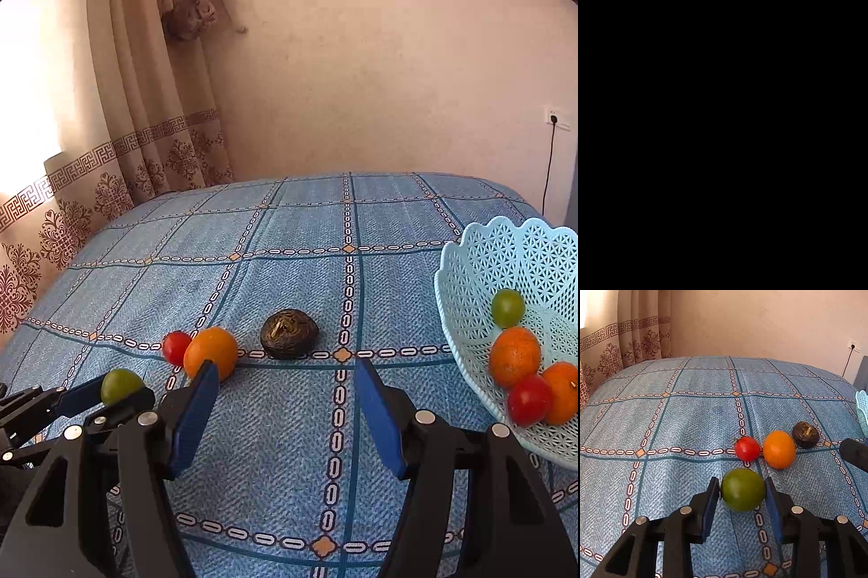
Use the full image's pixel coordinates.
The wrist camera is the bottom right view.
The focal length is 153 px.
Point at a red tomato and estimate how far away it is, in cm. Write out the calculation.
Position in the image: (747, 448)
Edge pixels: (739, 439), (755, 459)
Apparent size = √((755 − 739)² + (459 − 439)²) = 26 px
Real size ≈ 2.7 cm
Depth = focal length × real size / apparent size = 153 × 2.7 / 26 = 15.9 cm
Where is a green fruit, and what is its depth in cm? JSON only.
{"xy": [743, 489], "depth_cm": 10.3}
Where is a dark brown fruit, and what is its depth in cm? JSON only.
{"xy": [805, 434], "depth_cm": 18.1}
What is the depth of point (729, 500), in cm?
10.4
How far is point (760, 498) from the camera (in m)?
0.107
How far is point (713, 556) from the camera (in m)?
0.099
